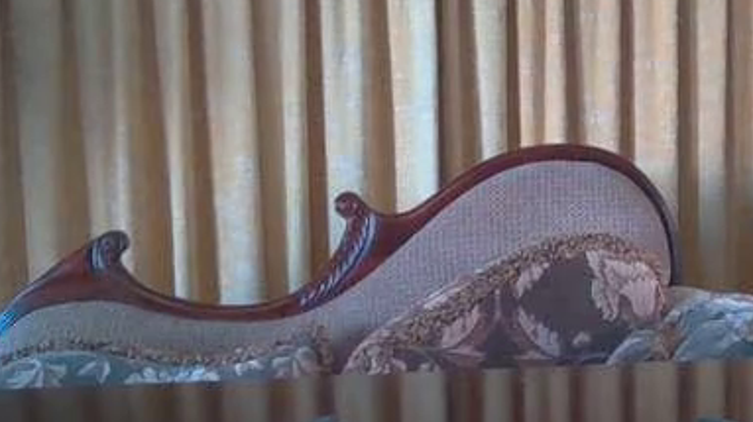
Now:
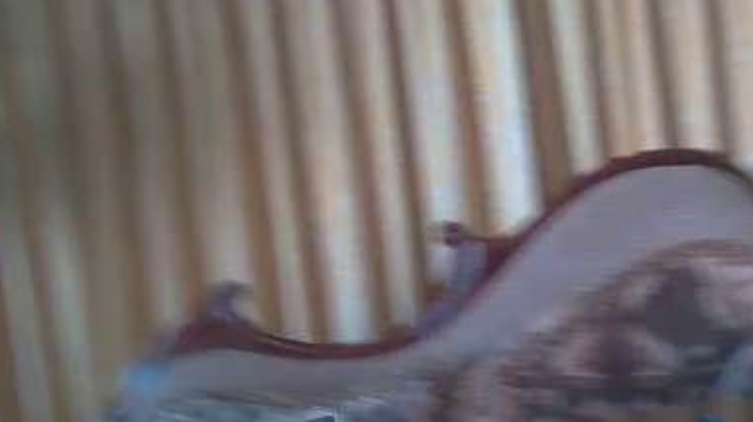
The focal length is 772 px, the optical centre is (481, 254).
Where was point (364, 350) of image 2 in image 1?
[249, 313]
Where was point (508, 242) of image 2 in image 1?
[405, 219]
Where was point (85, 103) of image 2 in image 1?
out of view
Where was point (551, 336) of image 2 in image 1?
[440, 313]
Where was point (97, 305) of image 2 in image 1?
out of view
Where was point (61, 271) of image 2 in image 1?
out of view
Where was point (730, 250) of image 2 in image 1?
[618, 245]
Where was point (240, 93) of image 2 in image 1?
[142, 38]
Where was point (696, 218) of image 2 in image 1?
[590, 213]
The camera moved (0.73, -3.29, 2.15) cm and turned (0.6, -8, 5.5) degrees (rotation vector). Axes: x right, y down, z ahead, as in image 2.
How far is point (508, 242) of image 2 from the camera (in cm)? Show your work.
In image 1: (405, 219)
Lens distortion: small
With the camera's turn undone = (405, 219) rotated by (-0.6, 8, -5.5) degrees = (510, 229)
Shift in y = 229 - 242 = -13 px
Pixels from centre = 229 - 254 = -25 px
Depth = (focal length · move down - pixels from centre · move ahead) / shift = (772 · (-3.29) - (-25) · 2.15) / (-13) = (-2539.88 - (-53.75)) / (-13) = -2486.13 / (-13) = 191.2 cm
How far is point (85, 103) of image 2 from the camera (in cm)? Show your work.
In image 1: out of view, so can't triangulate
Estimated depth ≈ 239.2 cm
